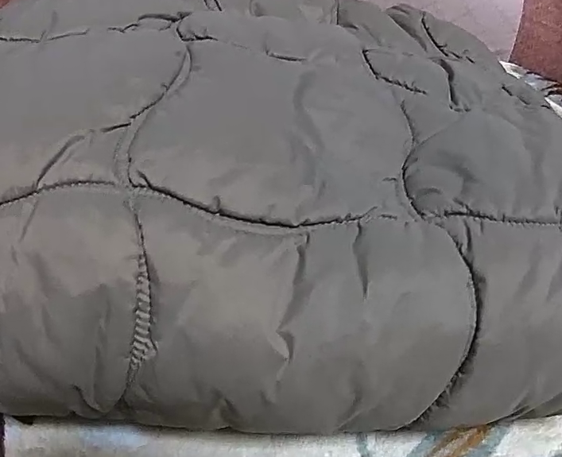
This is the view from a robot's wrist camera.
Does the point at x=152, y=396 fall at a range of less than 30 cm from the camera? yep
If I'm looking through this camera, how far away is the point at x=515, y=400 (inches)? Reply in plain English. Seen from the camera, the point at x=515, y=400 lies at a depth of 6 in.
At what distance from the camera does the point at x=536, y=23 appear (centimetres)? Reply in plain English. The distance between the lens and the point at x=536, y=23 is 57 cm.
